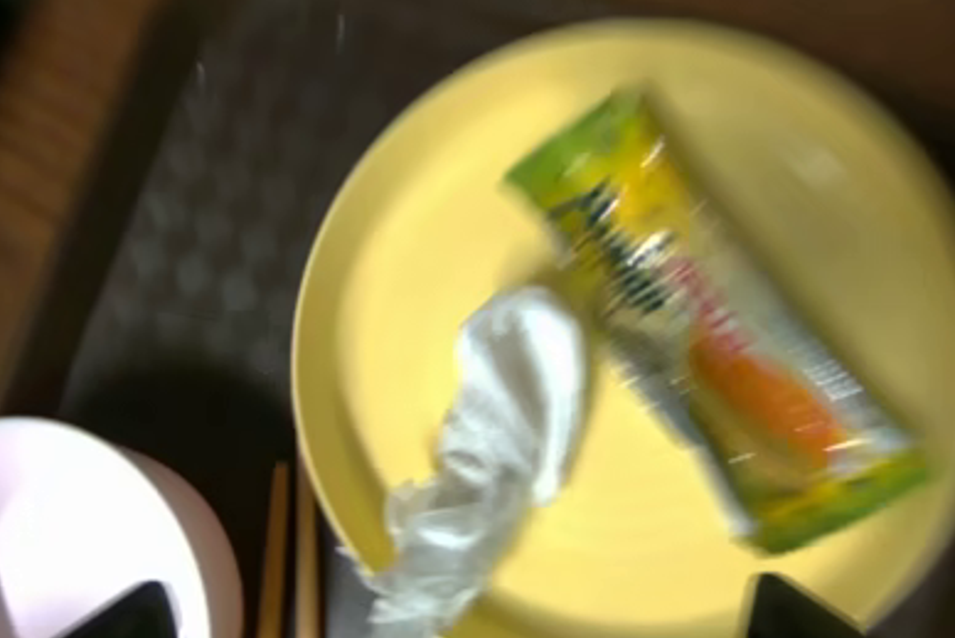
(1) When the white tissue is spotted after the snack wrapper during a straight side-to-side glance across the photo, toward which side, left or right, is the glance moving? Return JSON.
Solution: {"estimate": "left"}
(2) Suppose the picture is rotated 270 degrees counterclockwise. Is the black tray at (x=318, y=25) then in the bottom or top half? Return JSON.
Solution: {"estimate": "top"}
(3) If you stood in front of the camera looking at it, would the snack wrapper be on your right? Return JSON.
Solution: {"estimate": "no"}
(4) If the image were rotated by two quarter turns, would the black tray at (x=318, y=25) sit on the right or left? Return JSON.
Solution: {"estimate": "right"}
